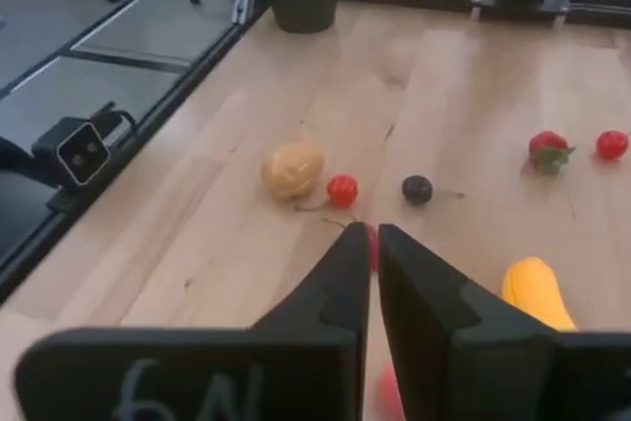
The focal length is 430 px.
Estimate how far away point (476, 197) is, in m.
0.36
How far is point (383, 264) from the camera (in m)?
0.10
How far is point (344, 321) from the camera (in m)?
0.06
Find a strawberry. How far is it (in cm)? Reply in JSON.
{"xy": [549, 147], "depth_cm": 36.6}
